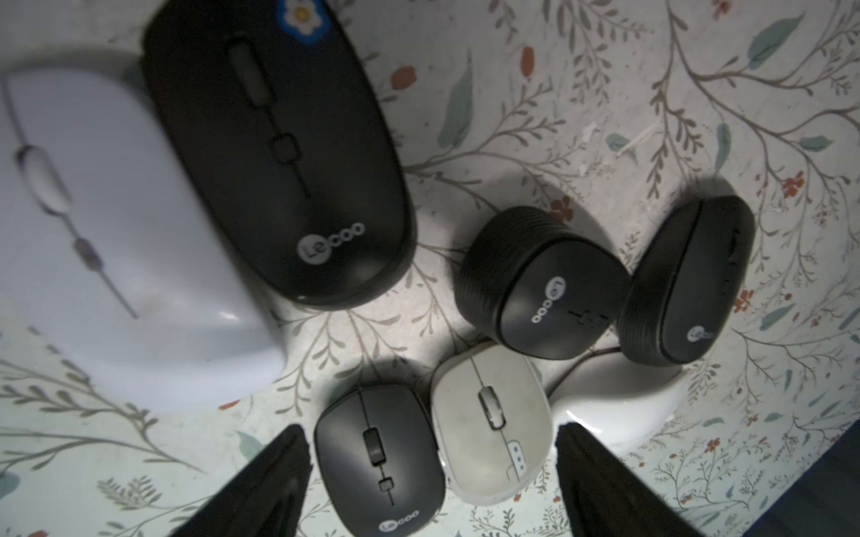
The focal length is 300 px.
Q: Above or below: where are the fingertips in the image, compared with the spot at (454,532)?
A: Above.
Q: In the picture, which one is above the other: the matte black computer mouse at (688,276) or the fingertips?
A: The matte black computer mouse at (688,276).
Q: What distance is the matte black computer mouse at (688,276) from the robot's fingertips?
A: About 6.0 in.
